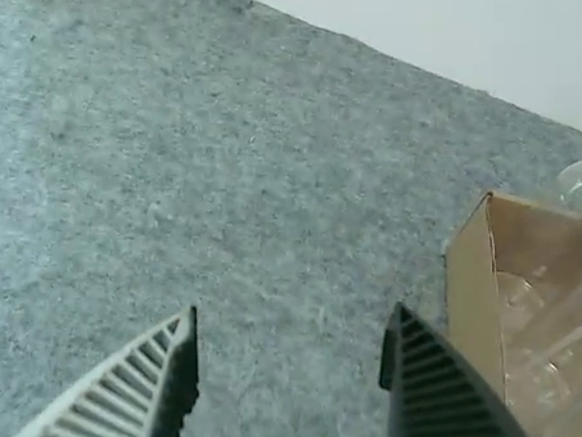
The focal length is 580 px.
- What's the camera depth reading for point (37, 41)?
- 372 mm
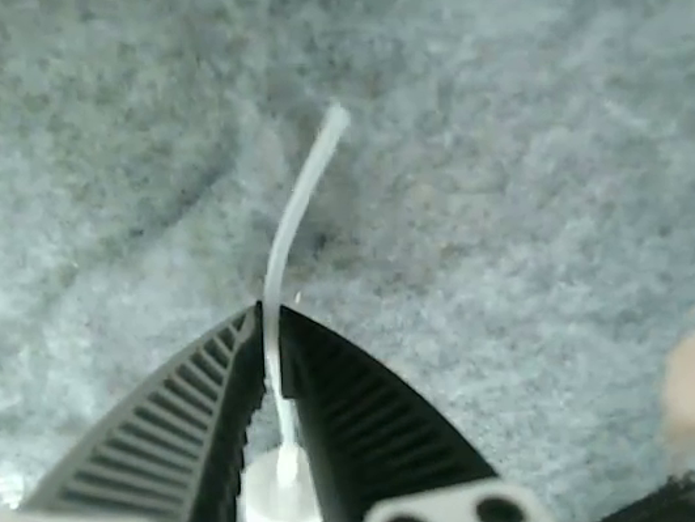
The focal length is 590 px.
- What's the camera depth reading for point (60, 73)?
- 107 mm
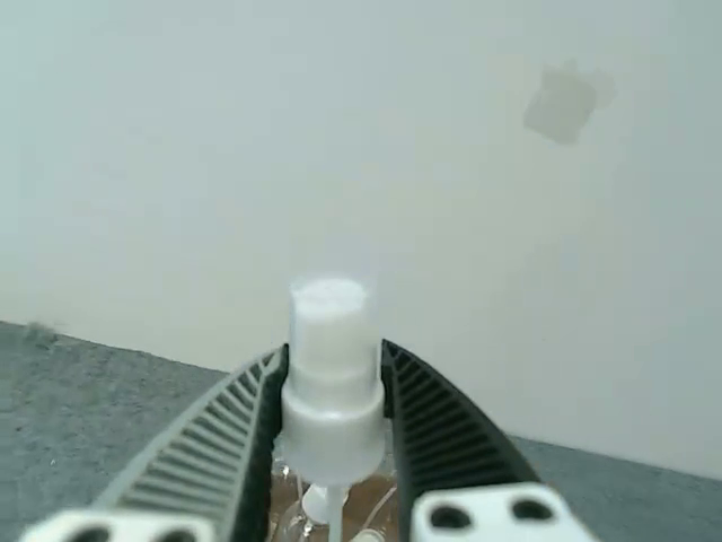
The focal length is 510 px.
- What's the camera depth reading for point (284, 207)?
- 481 mm
